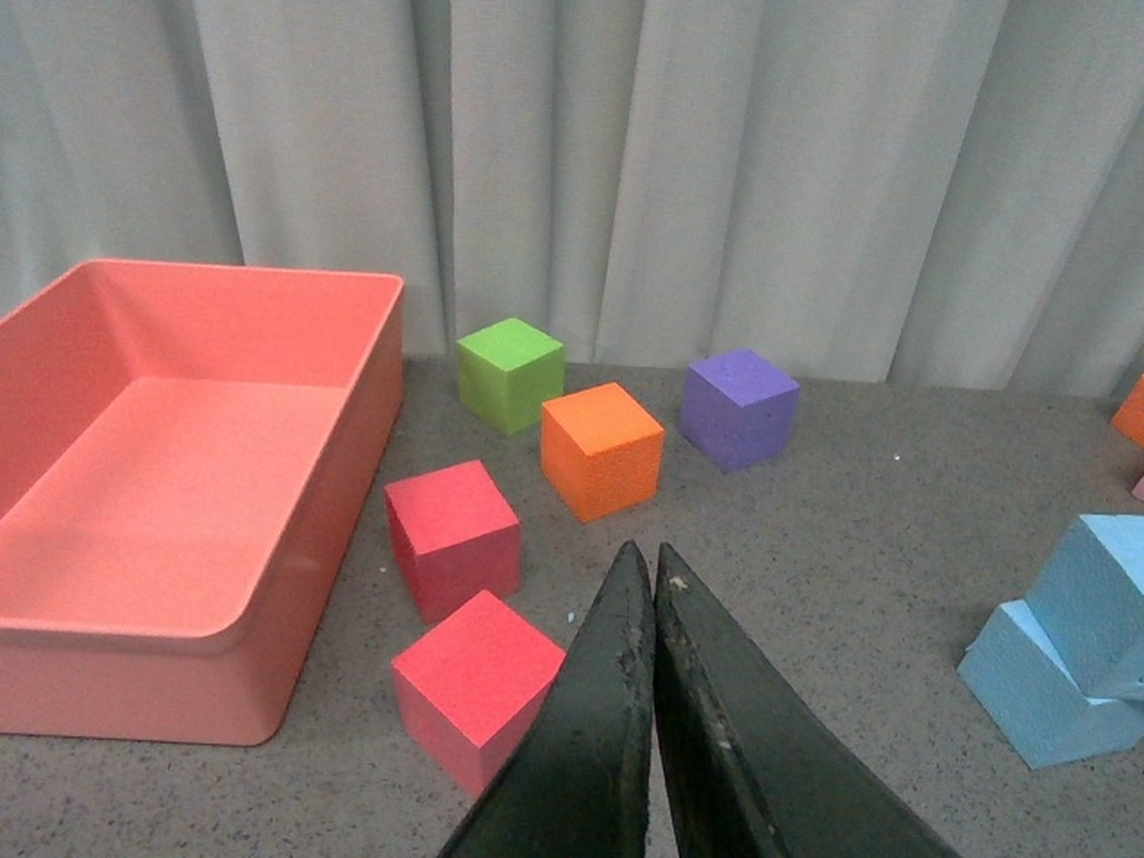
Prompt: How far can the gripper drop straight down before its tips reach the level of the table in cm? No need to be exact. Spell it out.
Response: Twenty-five centimetres

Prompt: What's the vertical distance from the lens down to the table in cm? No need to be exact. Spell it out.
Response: Thirty-three centimetres

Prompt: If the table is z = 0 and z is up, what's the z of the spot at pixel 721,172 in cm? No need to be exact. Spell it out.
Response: Eighteen centimetres

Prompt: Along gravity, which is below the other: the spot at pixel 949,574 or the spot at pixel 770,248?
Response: The spot at pixel 949,574

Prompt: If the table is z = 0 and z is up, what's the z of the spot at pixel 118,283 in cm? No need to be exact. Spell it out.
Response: Nine centimetres

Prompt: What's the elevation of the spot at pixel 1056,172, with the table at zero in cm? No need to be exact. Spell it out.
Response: Twenty centimetres

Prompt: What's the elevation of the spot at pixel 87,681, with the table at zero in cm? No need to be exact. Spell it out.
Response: Six centimetres

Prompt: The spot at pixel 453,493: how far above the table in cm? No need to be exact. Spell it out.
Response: Six centimetres

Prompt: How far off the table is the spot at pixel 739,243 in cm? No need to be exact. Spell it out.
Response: Twelve centimetres

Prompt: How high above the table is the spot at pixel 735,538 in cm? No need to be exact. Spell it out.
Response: Zero centimetres

